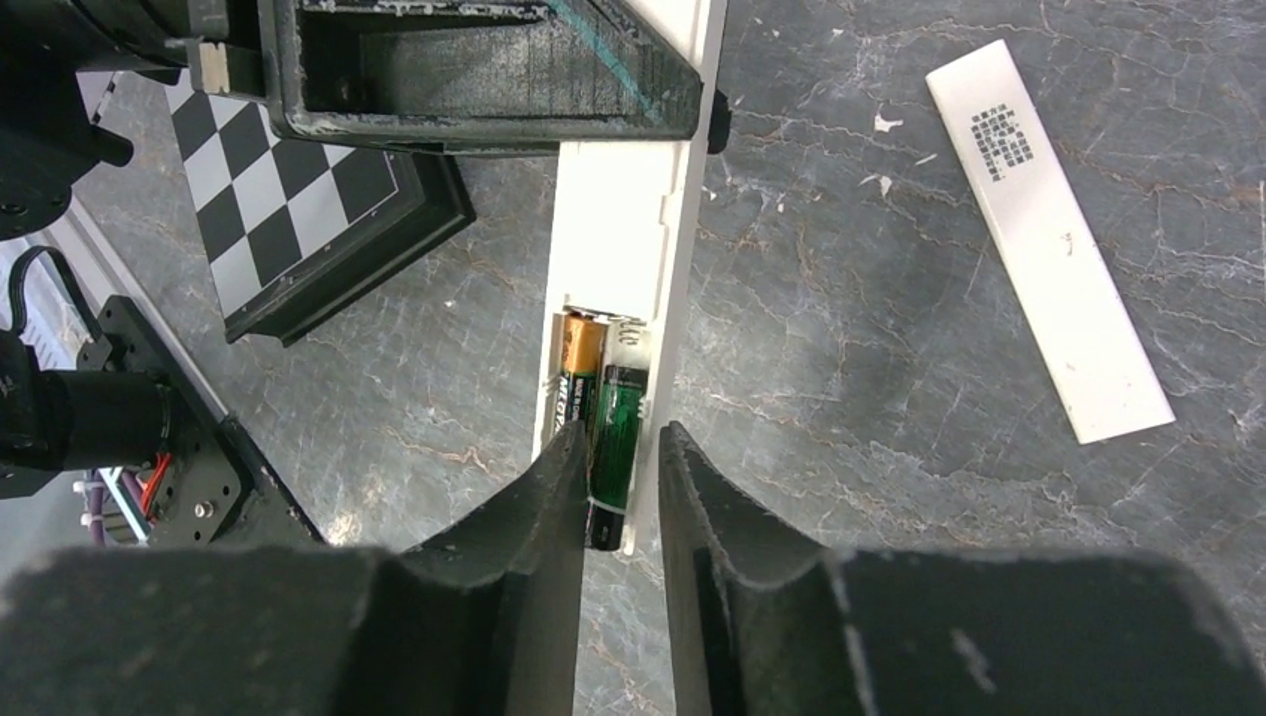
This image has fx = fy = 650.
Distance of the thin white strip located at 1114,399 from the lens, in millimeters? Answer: Roughly 222 mm
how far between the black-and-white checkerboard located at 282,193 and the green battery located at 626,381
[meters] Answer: Roughly 0.293 m
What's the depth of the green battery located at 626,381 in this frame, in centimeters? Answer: Roughly 14.7 cm
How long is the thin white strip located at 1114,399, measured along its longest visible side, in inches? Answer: Roughly 5.9 in
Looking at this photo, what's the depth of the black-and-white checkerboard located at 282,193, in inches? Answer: Roughly 13.8 in
